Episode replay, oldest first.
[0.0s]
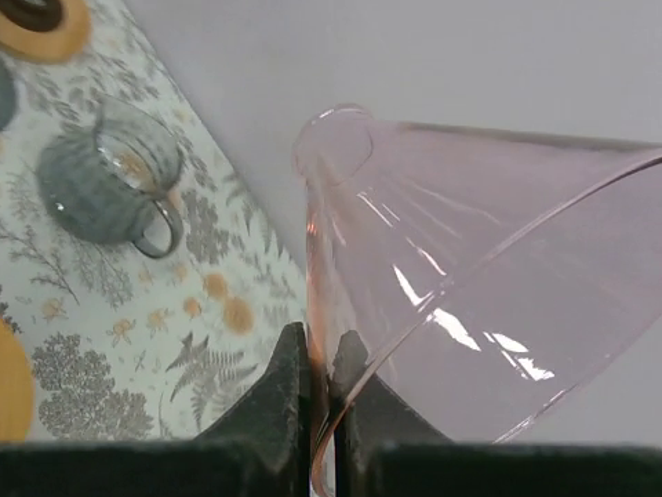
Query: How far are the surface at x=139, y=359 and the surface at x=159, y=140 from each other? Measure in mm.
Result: 233
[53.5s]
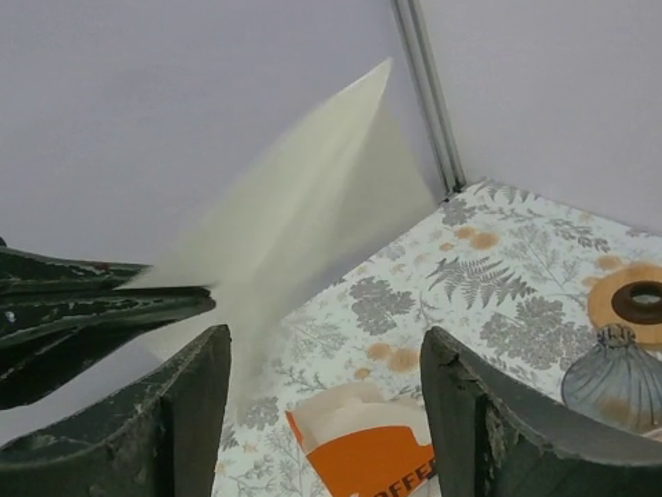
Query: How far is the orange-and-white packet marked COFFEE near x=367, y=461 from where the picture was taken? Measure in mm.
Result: 473
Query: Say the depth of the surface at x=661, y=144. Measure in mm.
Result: 613
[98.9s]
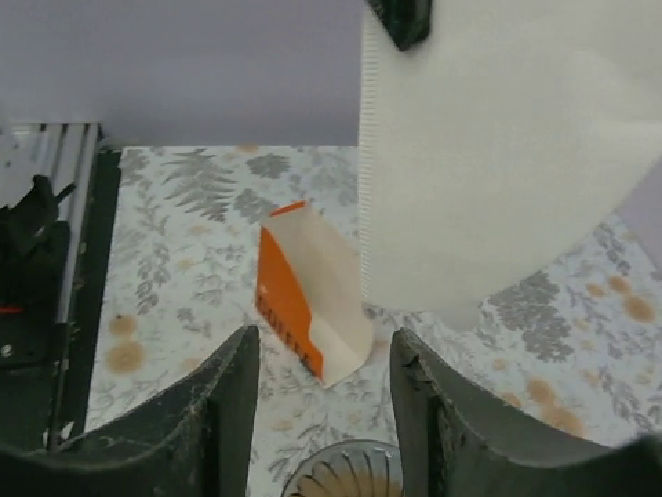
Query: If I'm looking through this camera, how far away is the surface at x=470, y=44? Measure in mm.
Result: 156
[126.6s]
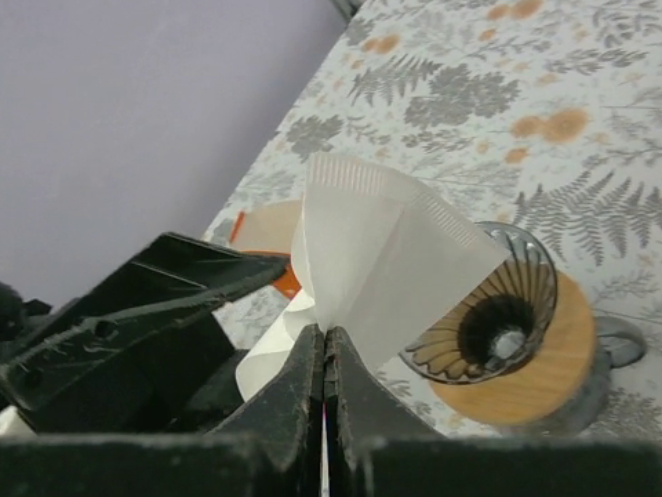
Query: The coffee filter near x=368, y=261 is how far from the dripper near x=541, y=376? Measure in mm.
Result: 226
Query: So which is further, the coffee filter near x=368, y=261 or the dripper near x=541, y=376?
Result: dripper
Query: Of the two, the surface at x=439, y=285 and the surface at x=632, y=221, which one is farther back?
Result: surface at x=632, y=221
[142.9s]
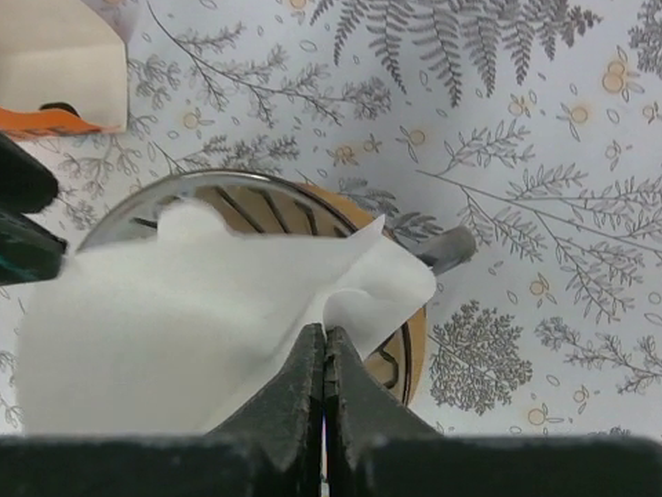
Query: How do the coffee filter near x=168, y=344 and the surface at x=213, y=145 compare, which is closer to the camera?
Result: coffee filter near x=168, y=344
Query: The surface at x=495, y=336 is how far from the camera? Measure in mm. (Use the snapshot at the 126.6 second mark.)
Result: 387
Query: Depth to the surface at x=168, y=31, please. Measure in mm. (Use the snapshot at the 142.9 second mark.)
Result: 332
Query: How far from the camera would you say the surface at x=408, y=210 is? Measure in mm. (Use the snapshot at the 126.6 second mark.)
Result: 158
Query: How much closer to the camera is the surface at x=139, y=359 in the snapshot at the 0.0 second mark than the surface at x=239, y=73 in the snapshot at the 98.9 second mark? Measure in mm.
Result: 303
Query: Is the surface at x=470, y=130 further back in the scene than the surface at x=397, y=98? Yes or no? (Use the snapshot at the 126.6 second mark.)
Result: No
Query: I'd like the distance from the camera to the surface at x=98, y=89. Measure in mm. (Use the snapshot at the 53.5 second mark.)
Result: 651
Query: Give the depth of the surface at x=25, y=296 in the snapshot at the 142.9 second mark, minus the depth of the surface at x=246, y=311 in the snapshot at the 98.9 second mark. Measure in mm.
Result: -258
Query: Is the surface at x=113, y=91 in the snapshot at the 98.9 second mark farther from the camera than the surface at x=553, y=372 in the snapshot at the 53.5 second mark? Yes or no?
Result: Yes
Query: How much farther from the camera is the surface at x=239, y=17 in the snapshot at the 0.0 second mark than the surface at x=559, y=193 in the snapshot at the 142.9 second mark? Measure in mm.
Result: 257
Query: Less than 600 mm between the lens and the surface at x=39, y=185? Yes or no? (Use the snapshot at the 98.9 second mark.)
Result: Yes
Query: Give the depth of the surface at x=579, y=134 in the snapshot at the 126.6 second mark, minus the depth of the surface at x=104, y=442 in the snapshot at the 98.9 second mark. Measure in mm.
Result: 474
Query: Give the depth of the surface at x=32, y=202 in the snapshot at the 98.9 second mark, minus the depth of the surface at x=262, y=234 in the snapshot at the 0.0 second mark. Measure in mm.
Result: -159
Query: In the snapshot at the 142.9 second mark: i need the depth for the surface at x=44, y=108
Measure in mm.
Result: 312
